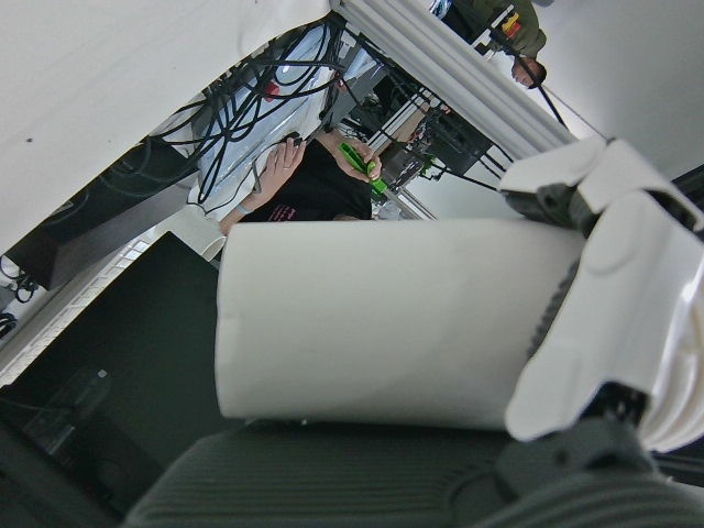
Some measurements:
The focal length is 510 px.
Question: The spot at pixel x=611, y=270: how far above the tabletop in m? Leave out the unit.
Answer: 0.255

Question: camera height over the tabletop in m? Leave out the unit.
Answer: 0.223

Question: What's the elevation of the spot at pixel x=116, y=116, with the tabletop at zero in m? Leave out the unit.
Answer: 0.000

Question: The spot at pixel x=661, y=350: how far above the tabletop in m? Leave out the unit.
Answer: 0.268

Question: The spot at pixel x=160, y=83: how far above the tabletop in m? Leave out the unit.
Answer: 0.000

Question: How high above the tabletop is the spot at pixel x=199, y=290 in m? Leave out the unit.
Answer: 0.107

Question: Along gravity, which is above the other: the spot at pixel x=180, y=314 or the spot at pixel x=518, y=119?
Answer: spot at pixel x=518, y=119

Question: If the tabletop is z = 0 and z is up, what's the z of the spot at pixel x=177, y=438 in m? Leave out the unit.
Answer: 0.209

